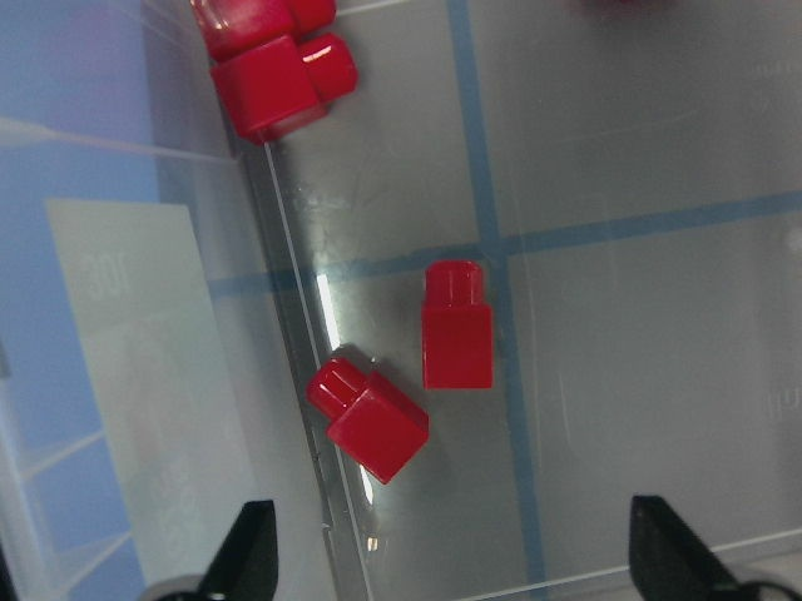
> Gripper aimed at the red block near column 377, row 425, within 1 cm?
No
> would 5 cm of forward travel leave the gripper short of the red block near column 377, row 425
Yes
